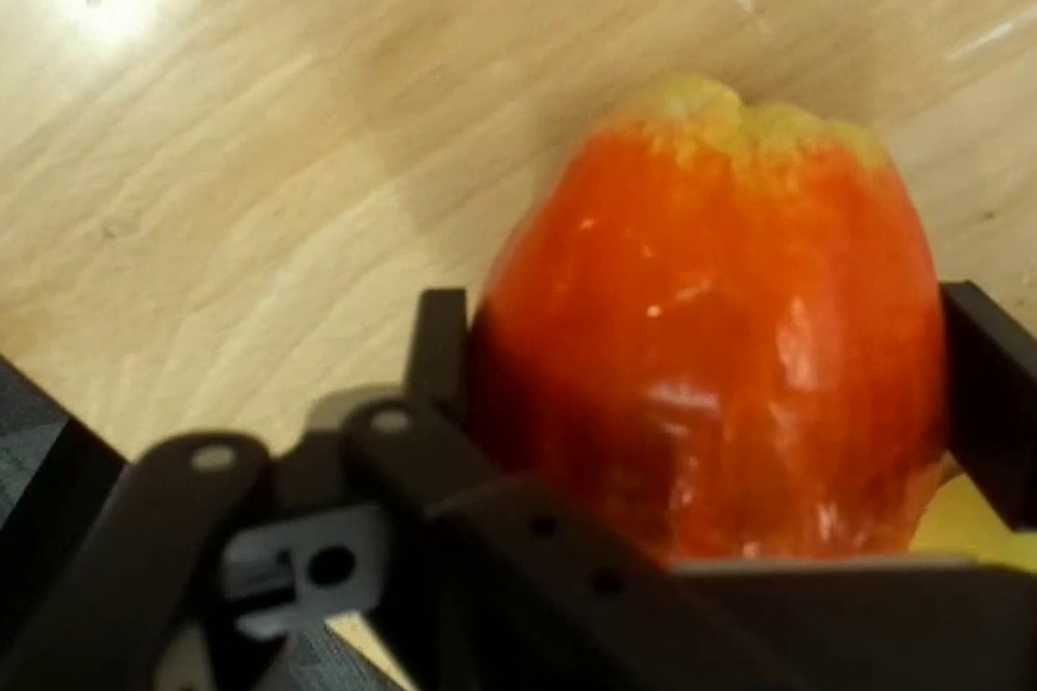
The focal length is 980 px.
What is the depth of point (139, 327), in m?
0.188
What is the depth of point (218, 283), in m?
0.183
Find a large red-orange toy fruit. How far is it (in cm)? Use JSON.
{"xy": [708, 360], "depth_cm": 11.9}
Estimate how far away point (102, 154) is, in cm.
16.9
